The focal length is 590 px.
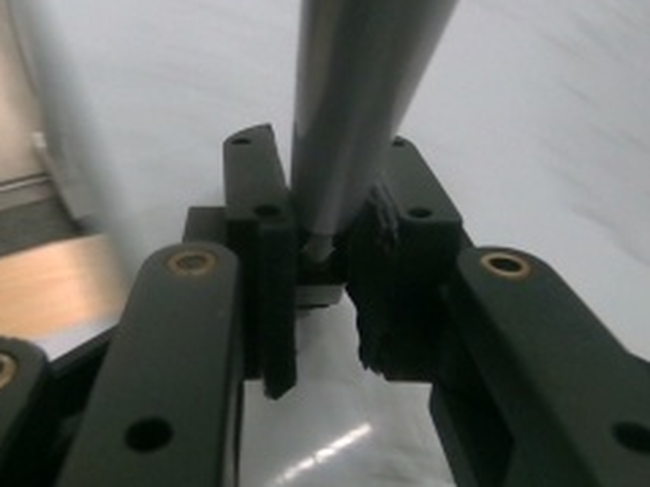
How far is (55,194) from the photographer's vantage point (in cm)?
146.3

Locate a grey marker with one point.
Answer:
(379, 58)

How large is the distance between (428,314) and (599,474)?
4.1 cm

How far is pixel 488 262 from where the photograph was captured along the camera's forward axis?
8.3 cm

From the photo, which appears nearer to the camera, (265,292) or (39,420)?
(39,420)

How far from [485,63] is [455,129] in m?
0.028

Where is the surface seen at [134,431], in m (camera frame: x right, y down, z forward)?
(-0.018, 0.017, 0.054)

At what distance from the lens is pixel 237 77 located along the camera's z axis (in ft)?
0.433

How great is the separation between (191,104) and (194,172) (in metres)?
0.016

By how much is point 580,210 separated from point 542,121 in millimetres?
29

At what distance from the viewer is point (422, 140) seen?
0.155 meters

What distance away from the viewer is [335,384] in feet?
0.393

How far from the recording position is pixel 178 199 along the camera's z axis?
0.117 m

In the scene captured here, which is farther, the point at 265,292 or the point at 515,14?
the point at 515,14

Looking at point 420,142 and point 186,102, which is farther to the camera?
point 420,142

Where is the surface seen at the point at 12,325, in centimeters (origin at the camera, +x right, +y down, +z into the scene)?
(-17.3, 4.5, 31.3)

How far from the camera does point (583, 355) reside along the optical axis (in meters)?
0.066

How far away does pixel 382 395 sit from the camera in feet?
0.407
